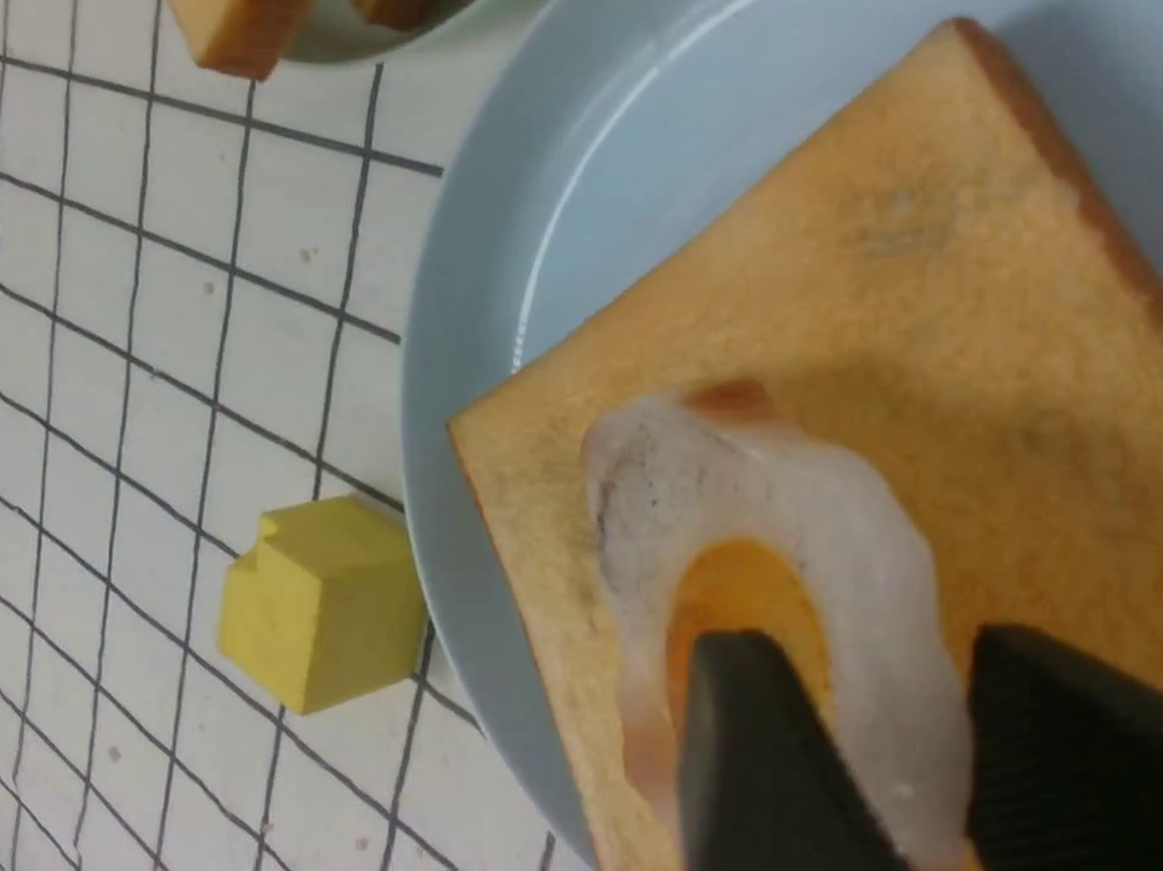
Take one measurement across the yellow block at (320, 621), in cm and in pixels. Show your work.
Real size ≈ 4.6 cm
Edges: (291, 508), (341, 701)
Size in the image = √((341 − 291)² + (701 − 508)²) = 199 px
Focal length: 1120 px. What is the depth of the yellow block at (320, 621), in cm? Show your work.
Depth = focal length × real size / size in the image = 1120 × 4.6 / 199 = 25.9 cm
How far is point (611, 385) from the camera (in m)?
0.185
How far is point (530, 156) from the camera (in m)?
0.220
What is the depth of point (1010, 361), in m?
0.144
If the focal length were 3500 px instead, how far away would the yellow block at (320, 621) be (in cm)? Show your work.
Depth = focal length × real size / size in the image = 3500 × 4.6 / 199 = 80.9 cm
